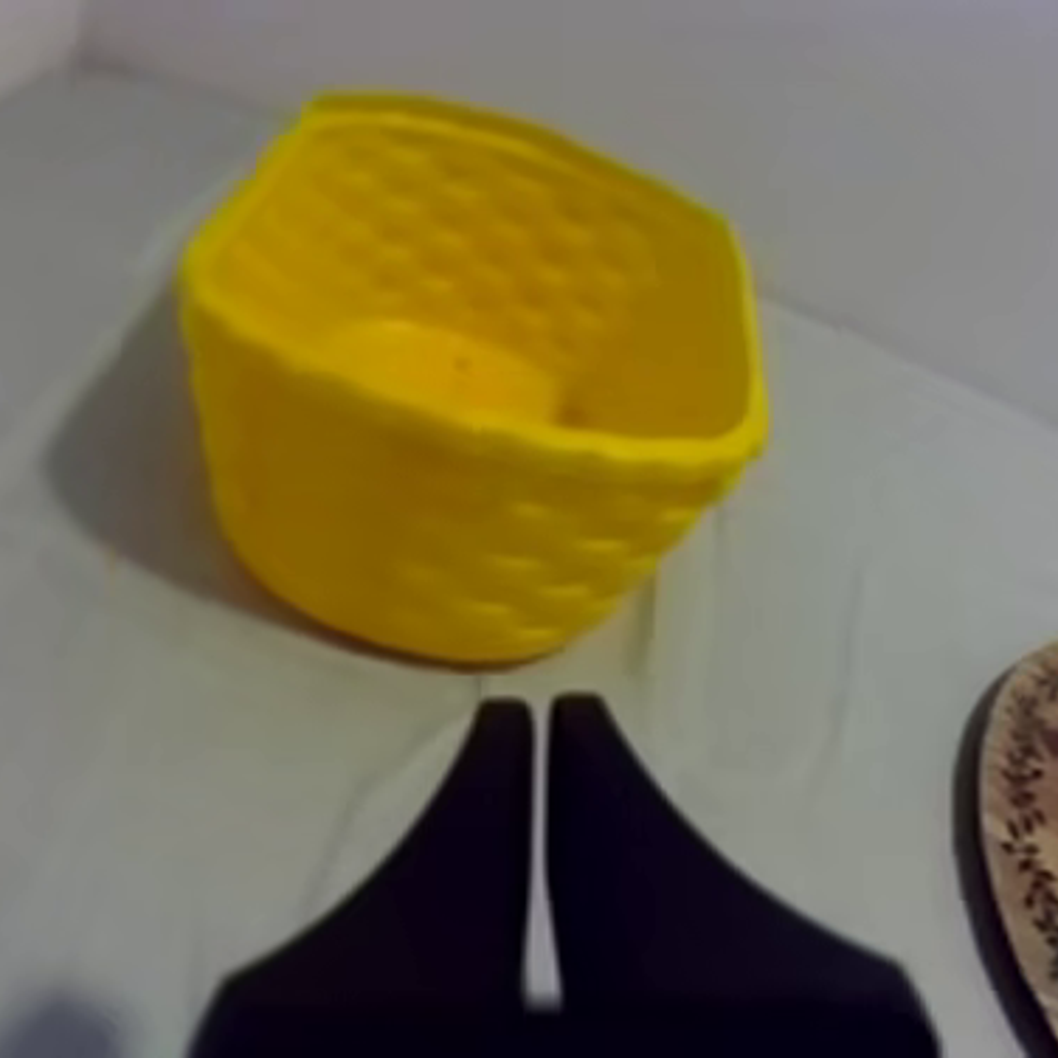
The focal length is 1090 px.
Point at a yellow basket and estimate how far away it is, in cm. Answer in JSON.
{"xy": [462, 296], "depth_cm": 52.8}
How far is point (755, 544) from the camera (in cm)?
50.9
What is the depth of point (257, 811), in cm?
32.2
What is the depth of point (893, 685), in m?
0.457
